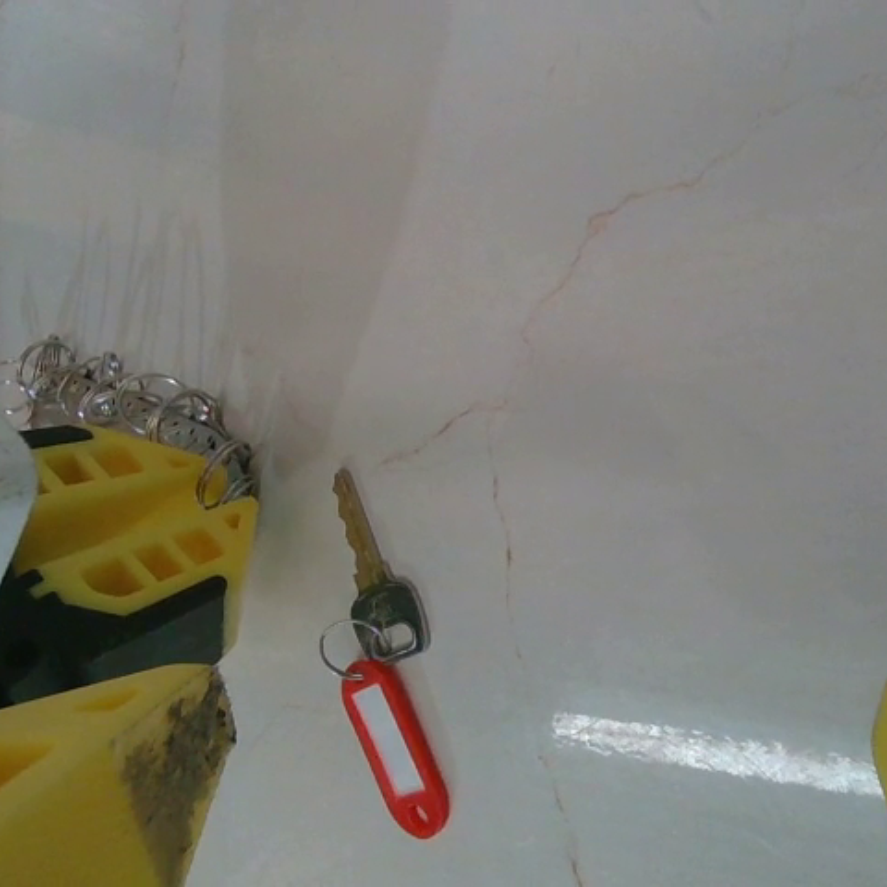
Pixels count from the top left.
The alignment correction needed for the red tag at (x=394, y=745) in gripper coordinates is 4.1 centimetres to the left and 8.5 centimetres down.
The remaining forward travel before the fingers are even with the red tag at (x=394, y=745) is 6.6 centimetres.
